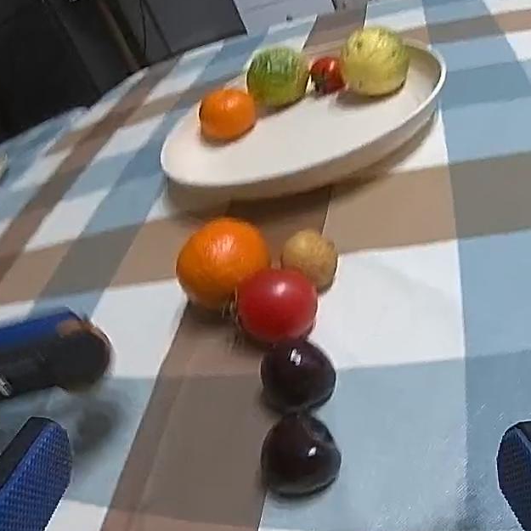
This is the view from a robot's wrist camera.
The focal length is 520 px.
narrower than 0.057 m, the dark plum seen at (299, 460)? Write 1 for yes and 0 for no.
1

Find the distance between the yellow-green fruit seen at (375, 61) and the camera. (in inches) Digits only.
12.6

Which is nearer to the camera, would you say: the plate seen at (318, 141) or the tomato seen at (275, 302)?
tomato

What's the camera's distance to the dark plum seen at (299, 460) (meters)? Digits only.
0.153

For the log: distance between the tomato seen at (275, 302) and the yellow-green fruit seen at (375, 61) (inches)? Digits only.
8.0

